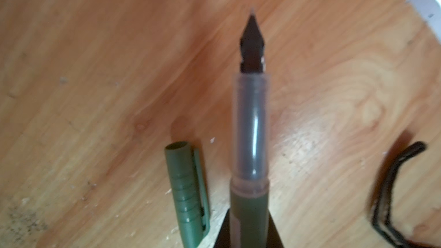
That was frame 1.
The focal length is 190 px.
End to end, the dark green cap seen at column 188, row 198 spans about 0.06 m.
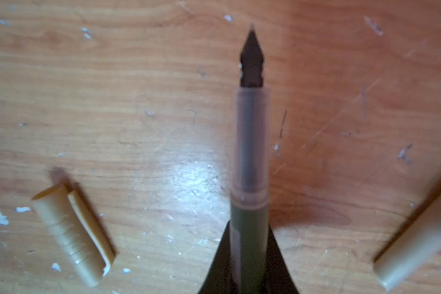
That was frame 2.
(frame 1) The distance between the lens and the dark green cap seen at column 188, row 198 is 0.10 m.
